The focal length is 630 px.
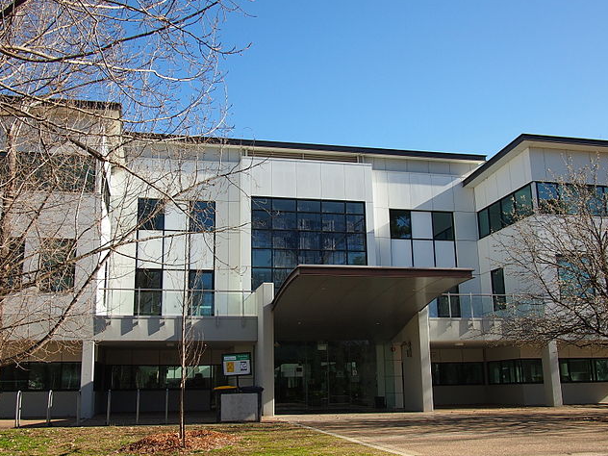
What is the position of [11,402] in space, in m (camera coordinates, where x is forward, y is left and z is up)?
(26.28, 12.33, -7.35)

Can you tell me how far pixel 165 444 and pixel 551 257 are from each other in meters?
15.9

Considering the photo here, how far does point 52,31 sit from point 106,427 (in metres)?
15.7

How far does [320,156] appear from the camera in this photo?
3333 centimetres

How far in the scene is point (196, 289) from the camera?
2615 cm

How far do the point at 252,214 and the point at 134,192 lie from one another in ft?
68.0

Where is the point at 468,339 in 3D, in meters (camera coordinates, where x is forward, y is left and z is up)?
(27.44, -7.20, -4.88)

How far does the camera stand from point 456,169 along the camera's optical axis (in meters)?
34.5

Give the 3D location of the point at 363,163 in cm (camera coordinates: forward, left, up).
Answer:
(3285, -308, 338)

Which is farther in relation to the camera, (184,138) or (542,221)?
(542,221)

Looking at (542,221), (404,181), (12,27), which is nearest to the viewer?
(12,27)

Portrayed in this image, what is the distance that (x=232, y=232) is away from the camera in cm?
2806

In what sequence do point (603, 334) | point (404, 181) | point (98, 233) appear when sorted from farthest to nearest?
point (404, 181) > point (603, 334) > point (98, 233)

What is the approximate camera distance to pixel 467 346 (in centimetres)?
3151

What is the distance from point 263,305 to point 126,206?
1597 centimetres

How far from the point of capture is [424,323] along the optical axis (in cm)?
2595

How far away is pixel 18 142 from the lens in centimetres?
886

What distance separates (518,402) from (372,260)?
9.93m

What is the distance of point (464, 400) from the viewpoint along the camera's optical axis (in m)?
32.5

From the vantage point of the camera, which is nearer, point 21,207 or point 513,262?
point 21,207

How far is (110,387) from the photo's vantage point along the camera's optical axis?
2604cm

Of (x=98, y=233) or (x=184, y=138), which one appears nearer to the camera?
(x=184, y=138)

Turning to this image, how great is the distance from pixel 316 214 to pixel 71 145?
2168 cm
